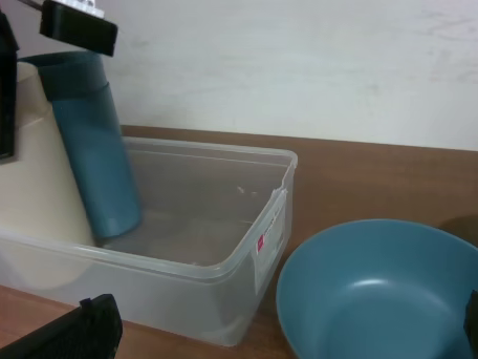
Question: Find the gripper displacement, left-right and up-down in the camera view, that aligns it with the blue cup seen at (x=75, y=85).
Answer: 19.4 centimetres left, 2.8 centimetres up

Question: How far is the blue cup seen at (x=75, y=85) beyond where the jaws currently end, along the gripper axis?
Answer: 25.0 centimetres

Question: How much left-right adjustment before the fingers are lined up with the blue bowl seen at (x=378, y=279)?
Answer: 8.5 centimetres right

Question: The container seen at (x=186, y=271) closer than 30 centimetres to the fingertips? (yes/no)
Answer: yes

